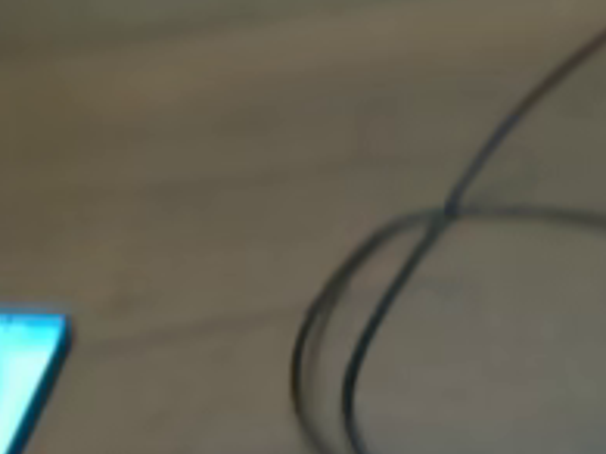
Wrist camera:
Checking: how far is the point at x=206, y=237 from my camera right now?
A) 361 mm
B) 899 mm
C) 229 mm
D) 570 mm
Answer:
D
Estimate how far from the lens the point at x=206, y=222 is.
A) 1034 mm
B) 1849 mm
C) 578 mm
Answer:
C
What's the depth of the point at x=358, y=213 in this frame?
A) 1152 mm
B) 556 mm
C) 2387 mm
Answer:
B
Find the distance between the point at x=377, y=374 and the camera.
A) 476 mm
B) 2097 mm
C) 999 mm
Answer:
A
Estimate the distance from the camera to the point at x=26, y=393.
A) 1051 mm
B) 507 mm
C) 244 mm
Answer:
B
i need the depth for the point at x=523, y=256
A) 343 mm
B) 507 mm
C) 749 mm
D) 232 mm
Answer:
B
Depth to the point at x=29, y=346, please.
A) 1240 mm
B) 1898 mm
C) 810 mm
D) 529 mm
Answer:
D
